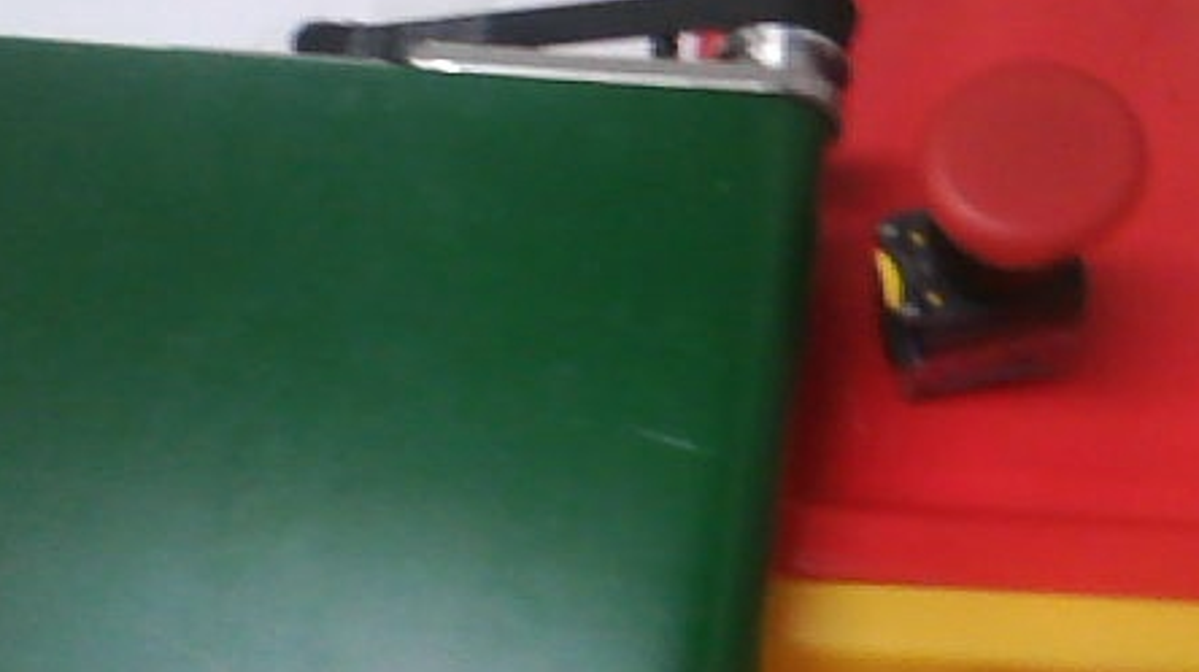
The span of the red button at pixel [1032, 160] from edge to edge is 3.7 centimetres.
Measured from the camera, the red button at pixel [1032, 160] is 22.5 centimetres away.
